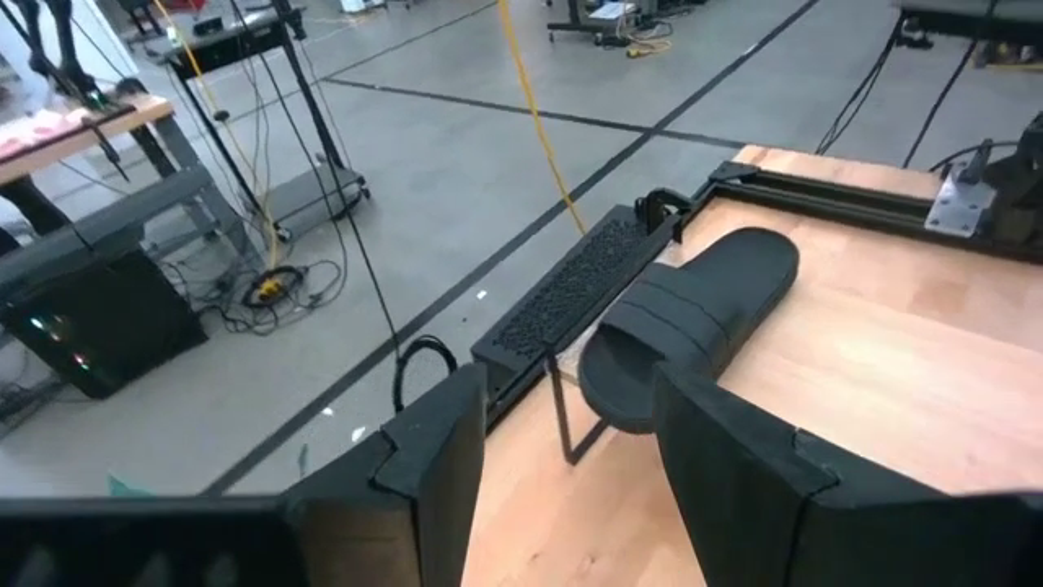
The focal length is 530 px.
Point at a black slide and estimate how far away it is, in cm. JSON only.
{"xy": [690, 310], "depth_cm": 37.5}
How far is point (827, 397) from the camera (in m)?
0.373
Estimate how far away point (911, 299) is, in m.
0.602
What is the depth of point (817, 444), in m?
0.071
